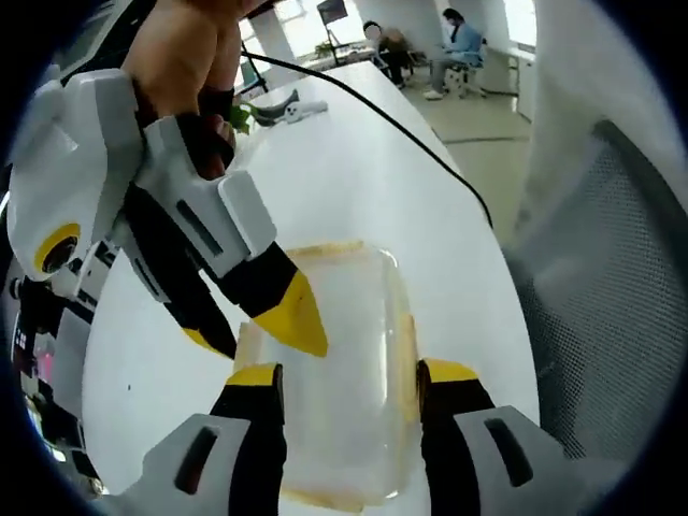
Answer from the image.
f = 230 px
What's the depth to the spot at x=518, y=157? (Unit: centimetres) 134.2 centimetres
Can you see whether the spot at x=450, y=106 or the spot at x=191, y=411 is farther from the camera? the spot at x=450, y=106
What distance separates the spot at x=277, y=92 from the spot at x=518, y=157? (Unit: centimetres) 184.4 centimetres
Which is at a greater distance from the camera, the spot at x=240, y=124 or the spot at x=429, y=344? the spot at x=240, y=124
